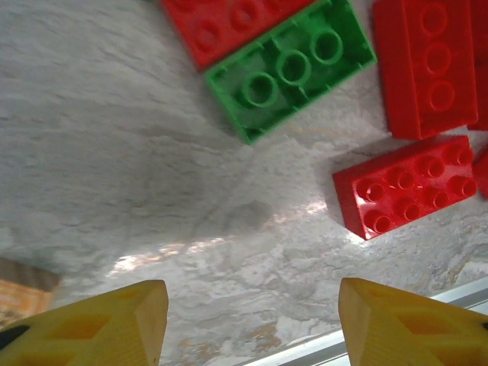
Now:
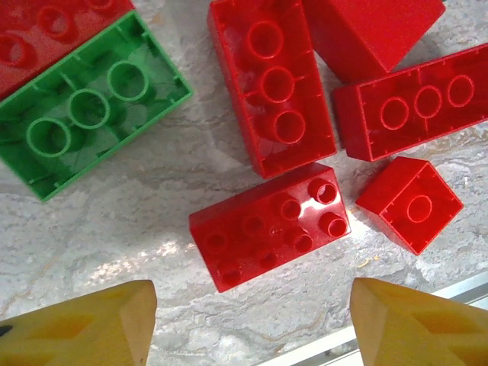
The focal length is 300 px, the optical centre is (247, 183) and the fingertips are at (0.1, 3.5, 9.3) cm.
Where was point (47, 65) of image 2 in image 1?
[265, 27]
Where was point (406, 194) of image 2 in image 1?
out of view
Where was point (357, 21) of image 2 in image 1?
out of view
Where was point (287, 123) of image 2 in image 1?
[439, 93]
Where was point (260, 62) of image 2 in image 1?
[426, 38]
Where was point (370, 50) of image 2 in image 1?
out of view
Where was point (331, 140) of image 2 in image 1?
[474, 110]
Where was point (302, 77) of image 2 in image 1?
[457, 54]
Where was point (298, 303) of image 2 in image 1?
[408, 263]
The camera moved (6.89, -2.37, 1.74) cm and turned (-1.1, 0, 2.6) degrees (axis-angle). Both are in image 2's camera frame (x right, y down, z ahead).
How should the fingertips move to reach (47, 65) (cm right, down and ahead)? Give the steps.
Same point in image 1: (265, 27)
Lens distortion: small
Without the rotation = (265, 27) rotated by (1.1, 0, -2.6) degrees = (258, 19)
Parallax in x = 258 - 47 = 211 px
Pixels from centre = 258 - 247 = 11 px
Depth = (focal length * move right - pixels from centre * move ahead) / parallax = (300 * 6.89 - 11 * 1.74) / 211 = (2067 - 19.14) / 211 = 2047.86 / 211 = 9.7 cm
Right of the camera = (x - centre x) * depth / focal length = (47 - 247) * 9.7 / 300 = -6.5 cm
Down from the camera = (y - centre y) * depth / focal length = (65 - 183) * 9.7 / 300 = -3.8 cm
Offset = (right, down, depth) - fingertips = (-6.5, -3.8, 9.7) - (0.1, 3.5, 9.3) = (-6.6, -7.3, 0.4) cm
Between the fingers? no
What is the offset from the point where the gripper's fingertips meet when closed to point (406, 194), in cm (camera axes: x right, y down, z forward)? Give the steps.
Same point in image 1: out of view, so can't triangulate
Estimated depth ~ 13.2 cm
Right of the camera = (x - centre x) * depth / focal length = (406 - 247) * 13.2 / 300 = 7.0 cm
Down from the camera = (y - centre y) * depth / focal length = (194 - 183) * 13.2 / 300 = 0.5 cm
Offset = (right, down, depth) - fingertips = (7.0, 0.5, 13.2) - (0.1, 3.5, 9.3) = (6.9, -3.0, 3.9) cm
Between the fingers? no
